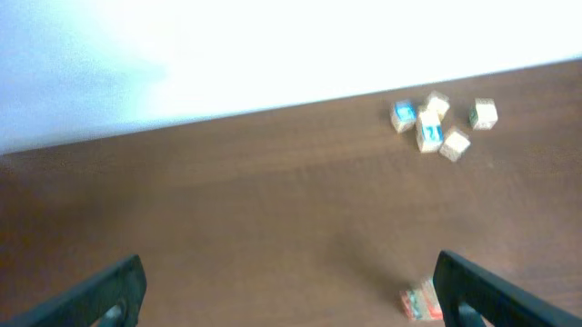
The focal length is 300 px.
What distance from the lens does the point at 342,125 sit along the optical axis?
54.7 centimetres

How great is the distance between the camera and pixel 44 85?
19.81 inches

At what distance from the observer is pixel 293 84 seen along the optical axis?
575mm

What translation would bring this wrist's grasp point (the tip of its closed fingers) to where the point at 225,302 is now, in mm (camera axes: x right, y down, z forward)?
(-92, 158, 312)

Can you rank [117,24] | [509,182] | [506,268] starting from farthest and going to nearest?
1. [509,182]
2. [117,24]
3. [506,268]

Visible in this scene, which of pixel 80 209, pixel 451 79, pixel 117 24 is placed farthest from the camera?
pixel 451 79

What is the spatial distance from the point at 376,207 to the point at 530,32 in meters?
0.449

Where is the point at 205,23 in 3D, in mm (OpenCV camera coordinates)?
(-131, -215, 447)

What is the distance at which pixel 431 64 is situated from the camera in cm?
58.0

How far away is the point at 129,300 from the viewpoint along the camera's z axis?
0.085m

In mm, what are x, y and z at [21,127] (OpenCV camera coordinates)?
(-533, -72, 575)

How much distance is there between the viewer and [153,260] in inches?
17.58

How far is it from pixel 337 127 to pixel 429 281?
28.9 centimetres

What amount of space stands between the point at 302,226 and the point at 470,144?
322 millimetres

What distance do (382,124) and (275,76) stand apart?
0.218m

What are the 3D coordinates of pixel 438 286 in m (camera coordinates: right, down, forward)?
(0.046, 0.038, 0.092)

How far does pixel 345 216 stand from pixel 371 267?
0.271ft

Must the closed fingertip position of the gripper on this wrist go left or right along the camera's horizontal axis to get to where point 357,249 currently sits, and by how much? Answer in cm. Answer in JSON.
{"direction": "right", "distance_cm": 9.7}

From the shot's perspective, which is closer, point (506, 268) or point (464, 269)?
point (464, 269)

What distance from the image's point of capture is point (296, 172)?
0.504 metres

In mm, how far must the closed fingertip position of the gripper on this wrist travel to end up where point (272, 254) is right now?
356

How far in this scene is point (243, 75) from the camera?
21.31 inches

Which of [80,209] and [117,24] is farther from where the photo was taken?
[80,209]

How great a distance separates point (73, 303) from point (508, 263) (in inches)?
19.50

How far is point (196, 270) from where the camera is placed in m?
0.433

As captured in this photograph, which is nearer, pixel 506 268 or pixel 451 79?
pixel 506 268

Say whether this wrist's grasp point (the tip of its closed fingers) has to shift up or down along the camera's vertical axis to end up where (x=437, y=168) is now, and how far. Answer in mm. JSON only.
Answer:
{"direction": "up", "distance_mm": 27}
